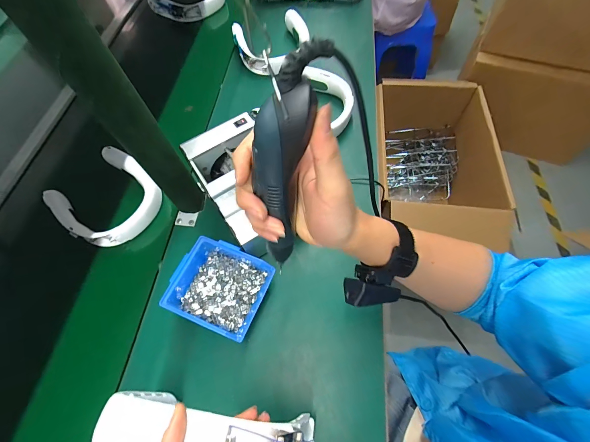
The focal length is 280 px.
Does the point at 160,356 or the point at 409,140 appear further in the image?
the point at 409,140

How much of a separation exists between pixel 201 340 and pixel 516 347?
0.415m

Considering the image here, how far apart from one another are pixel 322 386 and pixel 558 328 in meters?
0.300

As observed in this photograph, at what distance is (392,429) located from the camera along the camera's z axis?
472 millimetres

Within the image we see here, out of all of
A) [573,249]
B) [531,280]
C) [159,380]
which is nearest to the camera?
[531,280]

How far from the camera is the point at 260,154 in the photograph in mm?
214

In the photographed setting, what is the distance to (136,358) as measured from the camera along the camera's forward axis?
43.5cm

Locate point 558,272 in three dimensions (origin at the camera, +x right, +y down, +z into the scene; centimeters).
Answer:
(26.9, 5.3, 28.8)

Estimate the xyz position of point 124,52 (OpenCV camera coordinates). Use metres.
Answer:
(-0.712, -0.704, 1.177)

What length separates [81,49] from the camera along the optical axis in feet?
0.960

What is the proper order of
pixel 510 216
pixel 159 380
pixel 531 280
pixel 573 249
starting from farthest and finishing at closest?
pixel 573 249 → pixel 510 216 → pixel 159 380 → pixel 531 280

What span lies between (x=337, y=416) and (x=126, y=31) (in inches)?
58.41

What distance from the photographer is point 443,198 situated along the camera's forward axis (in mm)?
1486

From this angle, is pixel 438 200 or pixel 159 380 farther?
pixel 438 200

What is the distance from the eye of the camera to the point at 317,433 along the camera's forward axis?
0.395 metres

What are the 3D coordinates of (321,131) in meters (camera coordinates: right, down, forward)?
(0.018, -0.063, 0.196)

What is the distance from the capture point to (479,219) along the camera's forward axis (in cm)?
106.1

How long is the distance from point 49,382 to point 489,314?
66.7 centimetres

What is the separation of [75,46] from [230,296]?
0.367 metres

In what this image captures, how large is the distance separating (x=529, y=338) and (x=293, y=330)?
30.1 cm

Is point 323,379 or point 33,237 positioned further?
point 33,237

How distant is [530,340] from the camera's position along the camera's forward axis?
0.288 m

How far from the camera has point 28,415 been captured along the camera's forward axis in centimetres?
44.0
